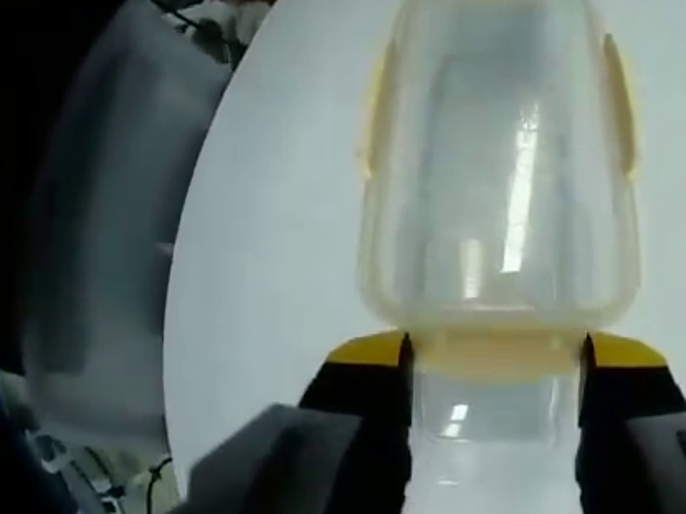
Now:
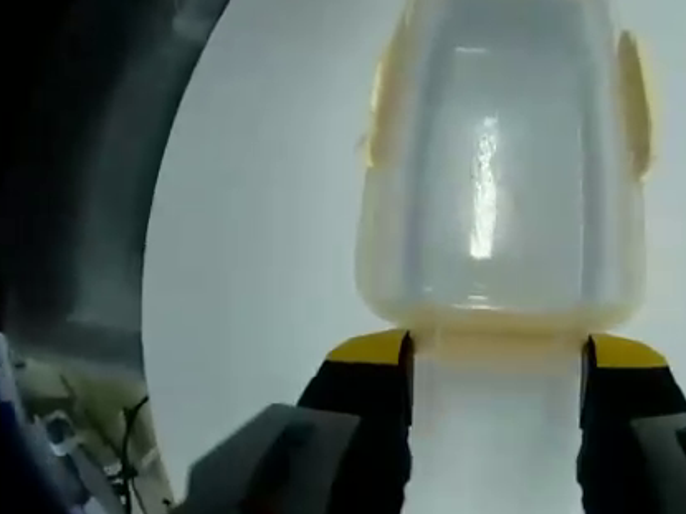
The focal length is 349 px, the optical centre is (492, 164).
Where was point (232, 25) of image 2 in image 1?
[223, 139]
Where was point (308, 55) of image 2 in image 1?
[301, 199]
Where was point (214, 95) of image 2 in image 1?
[213, 219]
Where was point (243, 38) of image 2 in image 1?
[236, 160]
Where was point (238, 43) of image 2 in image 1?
[232, 165]
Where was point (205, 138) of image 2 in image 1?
[211, 263]
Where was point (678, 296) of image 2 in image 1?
hidden
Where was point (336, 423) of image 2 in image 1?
on the gripper
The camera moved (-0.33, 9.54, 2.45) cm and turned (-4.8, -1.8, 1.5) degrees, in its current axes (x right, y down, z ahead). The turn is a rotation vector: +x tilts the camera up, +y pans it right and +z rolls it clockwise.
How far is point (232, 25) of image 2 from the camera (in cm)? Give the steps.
Match in image 1: (223, 139)
Lens distortion: too large to triangulate
Estimated depth ≈ 25.0 cm
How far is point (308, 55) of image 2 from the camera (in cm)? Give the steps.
Match in image 1: (301, 199)
Lens distortion: too large to triangulate
Estimated depth ≈ 23.3 cm
